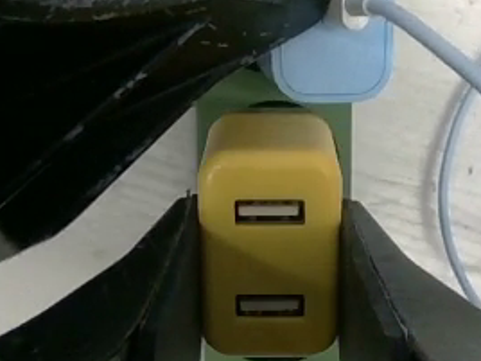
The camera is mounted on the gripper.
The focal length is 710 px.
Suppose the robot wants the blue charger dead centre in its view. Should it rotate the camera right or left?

right

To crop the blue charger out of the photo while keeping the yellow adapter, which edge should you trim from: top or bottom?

top

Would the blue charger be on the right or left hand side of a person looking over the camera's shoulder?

right

